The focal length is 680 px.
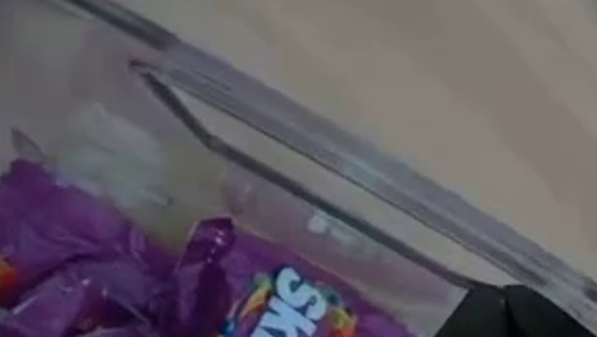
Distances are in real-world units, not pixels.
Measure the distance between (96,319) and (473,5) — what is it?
13.9cm

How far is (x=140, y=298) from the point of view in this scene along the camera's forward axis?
175 millimetres

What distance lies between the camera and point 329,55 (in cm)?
20.1

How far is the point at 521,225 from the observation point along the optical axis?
203 mm

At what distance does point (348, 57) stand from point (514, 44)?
2.14 inches

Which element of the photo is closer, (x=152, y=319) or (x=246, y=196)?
(x=152, y=319)

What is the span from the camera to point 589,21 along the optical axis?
213 mm

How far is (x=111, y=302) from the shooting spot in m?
0.173

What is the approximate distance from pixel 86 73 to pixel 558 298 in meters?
0.152

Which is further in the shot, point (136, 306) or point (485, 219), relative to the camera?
point (485, 219)

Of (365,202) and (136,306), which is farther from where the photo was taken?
(365,202)

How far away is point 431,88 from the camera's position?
0.667 ft

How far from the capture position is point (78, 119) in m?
0.190

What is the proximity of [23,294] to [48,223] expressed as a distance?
0.018 m

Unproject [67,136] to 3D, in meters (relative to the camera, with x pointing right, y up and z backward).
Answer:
(-0.058, 0.008, -0.190)

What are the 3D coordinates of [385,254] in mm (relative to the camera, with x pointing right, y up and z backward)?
(26, -25, -197)

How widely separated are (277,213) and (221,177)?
0.018 m

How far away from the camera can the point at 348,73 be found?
20.1cm

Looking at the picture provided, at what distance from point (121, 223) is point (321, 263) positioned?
0.054m

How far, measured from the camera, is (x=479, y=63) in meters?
0.206

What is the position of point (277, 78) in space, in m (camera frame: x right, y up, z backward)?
(-0.005, 0.026, -0.198)
